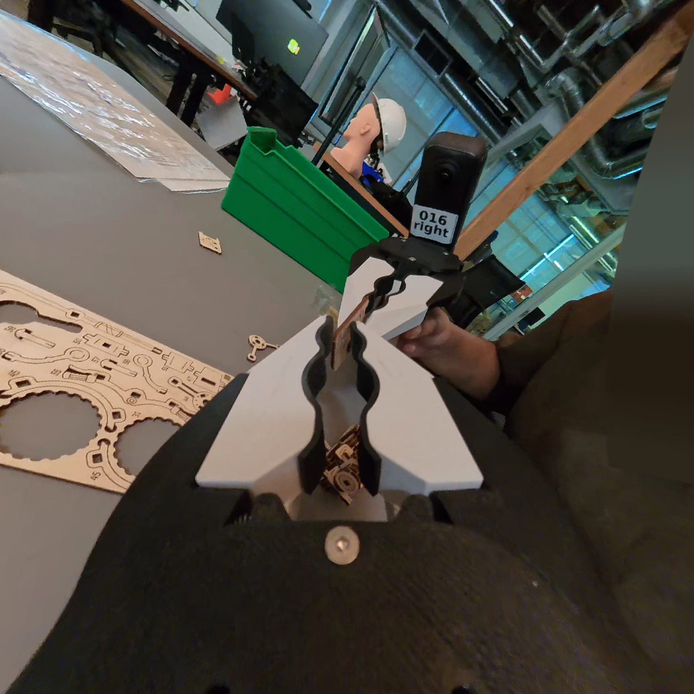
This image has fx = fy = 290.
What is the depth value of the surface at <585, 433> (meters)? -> 0.26
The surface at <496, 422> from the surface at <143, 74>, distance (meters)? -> 4.53
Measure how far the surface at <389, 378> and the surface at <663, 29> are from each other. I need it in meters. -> 3.37
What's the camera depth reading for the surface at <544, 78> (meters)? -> 3.29
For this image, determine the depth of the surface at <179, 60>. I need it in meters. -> 1.94
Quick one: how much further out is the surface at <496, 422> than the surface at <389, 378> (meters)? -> 0.33
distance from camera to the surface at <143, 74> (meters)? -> 3.00
